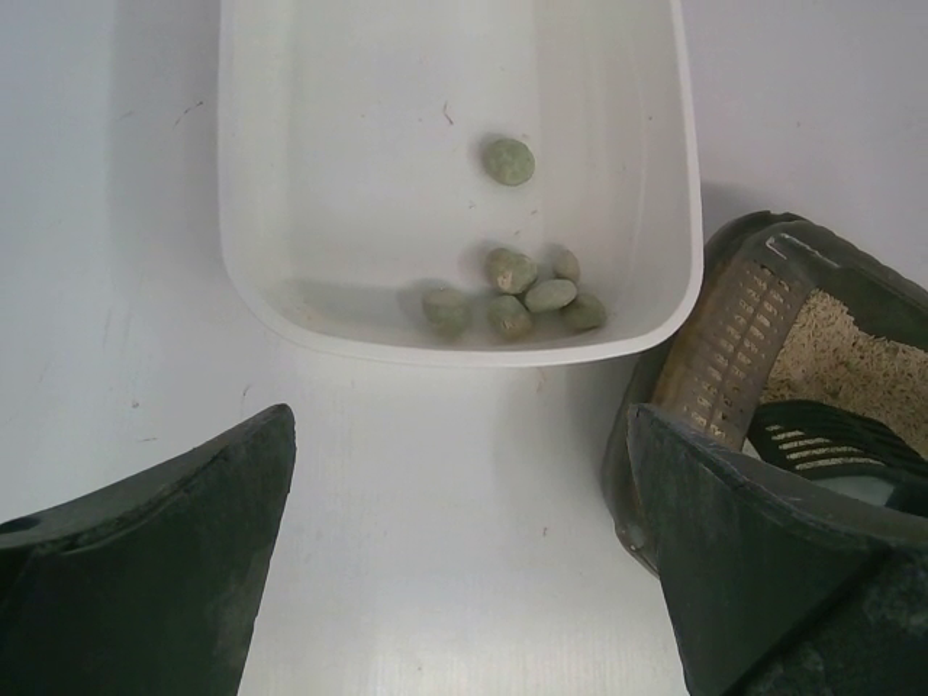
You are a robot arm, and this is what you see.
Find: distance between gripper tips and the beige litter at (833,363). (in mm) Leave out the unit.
396
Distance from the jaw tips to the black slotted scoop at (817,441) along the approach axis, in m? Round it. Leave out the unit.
0.10
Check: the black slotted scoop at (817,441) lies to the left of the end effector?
No.
